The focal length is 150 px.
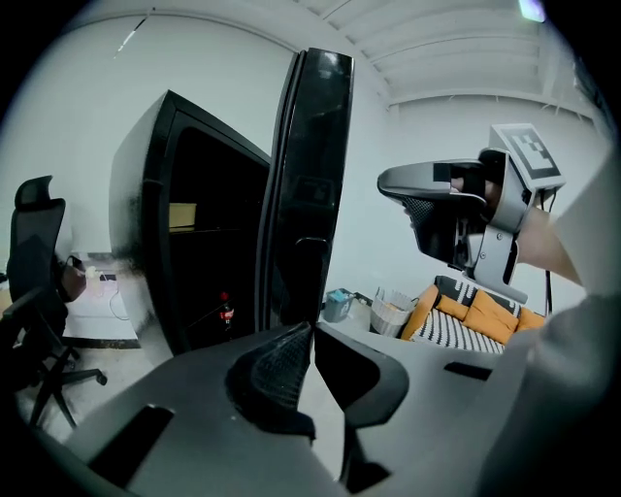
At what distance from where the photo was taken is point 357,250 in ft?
5.300

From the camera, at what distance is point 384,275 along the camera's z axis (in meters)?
1.627

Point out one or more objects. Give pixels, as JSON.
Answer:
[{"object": "bottle", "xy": [225, 312]}, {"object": "box", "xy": [183, 214]}]

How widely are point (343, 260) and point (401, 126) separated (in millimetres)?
1861

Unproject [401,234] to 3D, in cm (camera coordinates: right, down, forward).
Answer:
(101.4, -15.9, 147.7)

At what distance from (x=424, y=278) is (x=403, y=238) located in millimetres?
485

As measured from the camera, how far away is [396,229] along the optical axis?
1518 millimetres

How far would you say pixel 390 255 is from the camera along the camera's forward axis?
1578 millimetres

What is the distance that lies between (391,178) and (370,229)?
1.661m

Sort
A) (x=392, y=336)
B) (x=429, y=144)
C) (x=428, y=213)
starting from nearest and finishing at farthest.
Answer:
(x=428, y=213), (x=392, y=336), (x=429, y=144)

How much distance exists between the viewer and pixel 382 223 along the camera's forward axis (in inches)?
64.70

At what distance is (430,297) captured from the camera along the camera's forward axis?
89.2 centimetres

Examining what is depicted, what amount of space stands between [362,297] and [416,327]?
0.937 m

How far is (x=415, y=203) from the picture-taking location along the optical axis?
0.144 metres

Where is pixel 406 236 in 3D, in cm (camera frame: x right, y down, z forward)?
(105.1, -13.6, 143.9)

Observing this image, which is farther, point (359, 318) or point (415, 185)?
point (359, 318)

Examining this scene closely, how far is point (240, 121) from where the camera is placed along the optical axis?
787 mm

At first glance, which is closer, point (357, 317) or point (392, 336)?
point (392, 336)
